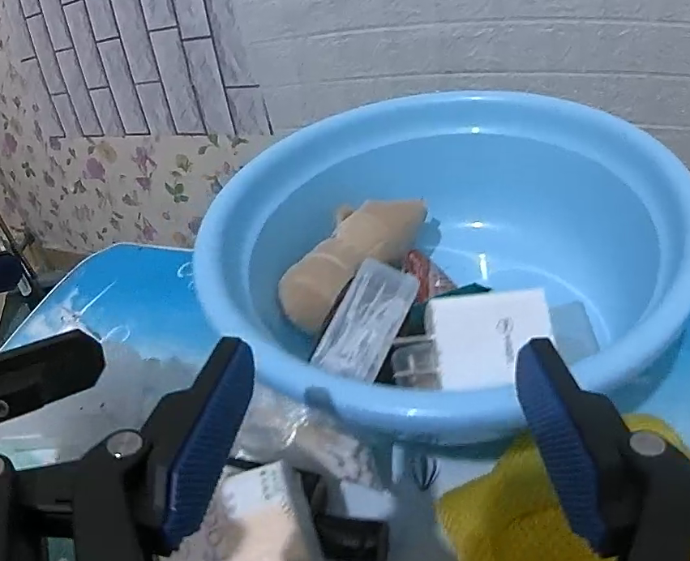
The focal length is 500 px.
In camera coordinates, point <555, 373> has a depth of 10 cm.
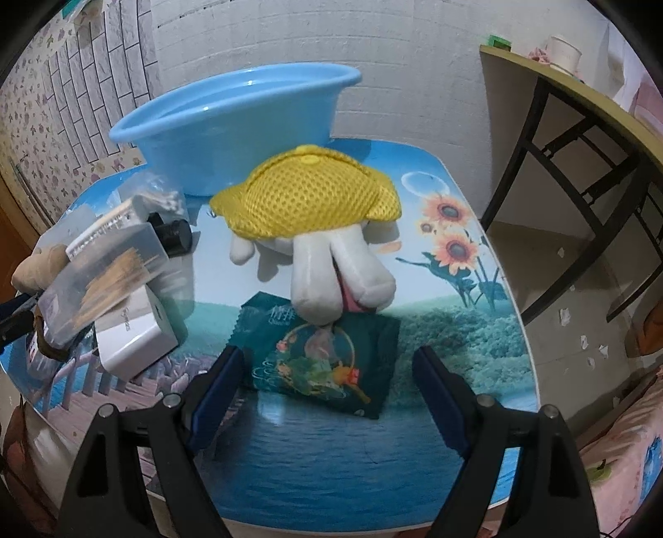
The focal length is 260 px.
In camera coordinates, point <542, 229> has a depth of 88 cm.
